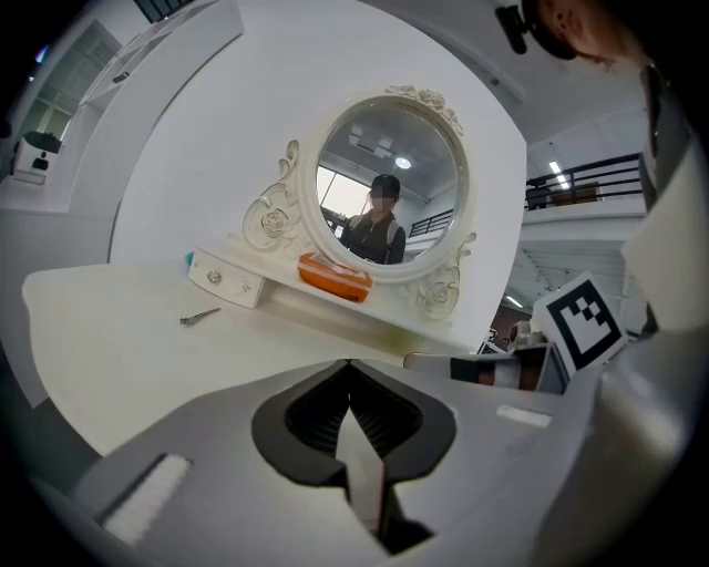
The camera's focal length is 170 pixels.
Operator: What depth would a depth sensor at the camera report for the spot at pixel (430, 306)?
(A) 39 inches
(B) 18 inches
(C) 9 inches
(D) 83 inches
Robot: B
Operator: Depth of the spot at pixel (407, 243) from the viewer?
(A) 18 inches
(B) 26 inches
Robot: A
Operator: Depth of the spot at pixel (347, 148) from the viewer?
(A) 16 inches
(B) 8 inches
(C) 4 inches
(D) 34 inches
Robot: A
